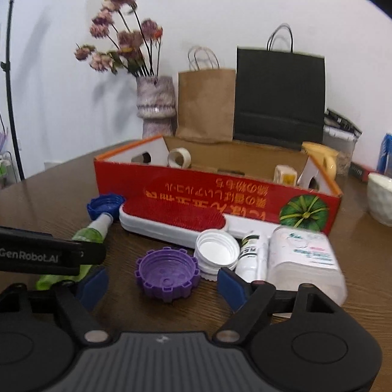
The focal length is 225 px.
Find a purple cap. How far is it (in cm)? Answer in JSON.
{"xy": [167, 271], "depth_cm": 18.9}
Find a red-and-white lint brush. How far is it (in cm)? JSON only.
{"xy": [175, 219], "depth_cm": 24.7}
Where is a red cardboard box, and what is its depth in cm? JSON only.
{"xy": [211, 193], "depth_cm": 25.9}
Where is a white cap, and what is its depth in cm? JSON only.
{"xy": [217, 250], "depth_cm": 19.5}
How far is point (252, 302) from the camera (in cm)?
7.6
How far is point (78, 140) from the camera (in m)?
1.069
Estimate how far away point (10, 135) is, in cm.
143.1
